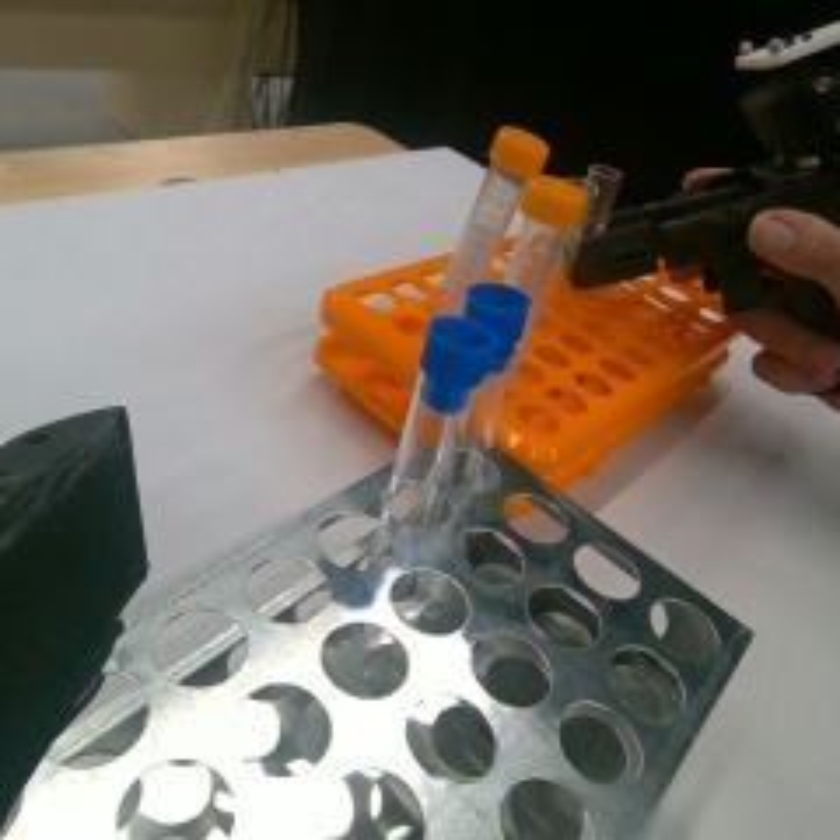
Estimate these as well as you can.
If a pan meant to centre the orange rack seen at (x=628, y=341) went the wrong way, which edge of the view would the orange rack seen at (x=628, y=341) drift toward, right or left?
right
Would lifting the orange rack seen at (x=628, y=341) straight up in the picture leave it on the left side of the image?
no
